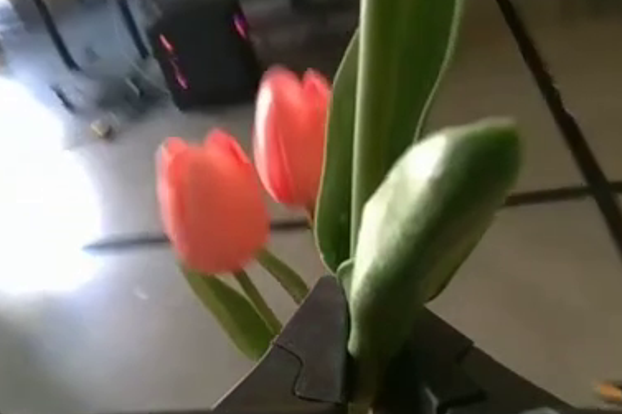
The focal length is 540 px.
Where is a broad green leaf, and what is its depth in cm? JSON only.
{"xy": [436, 200], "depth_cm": 6.7}
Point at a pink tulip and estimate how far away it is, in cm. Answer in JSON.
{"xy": [213, 208], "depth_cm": 16.1}
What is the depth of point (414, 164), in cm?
6.9
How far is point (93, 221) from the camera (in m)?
2.340
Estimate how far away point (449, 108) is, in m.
2.456
